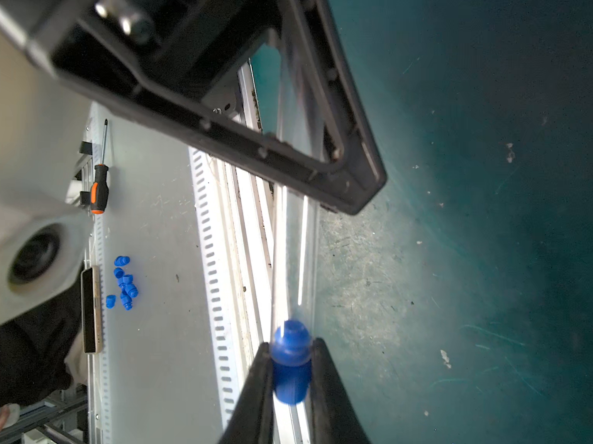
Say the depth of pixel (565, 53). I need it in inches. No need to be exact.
It's 6 inches away.
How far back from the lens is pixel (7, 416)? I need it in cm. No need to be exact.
The camera is 56 centimetres from pixel (7, 416).
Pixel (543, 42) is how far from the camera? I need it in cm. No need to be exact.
Roughly 17 centimetres from the viewpoint.
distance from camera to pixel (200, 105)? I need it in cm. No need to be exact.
Pixel (200, 105) sits about 6 centimetres away.
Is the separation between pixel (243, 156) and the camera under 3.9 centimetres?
no
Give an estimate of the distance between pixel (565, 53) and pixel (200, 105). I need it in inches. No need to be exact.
Close to 9 inches.
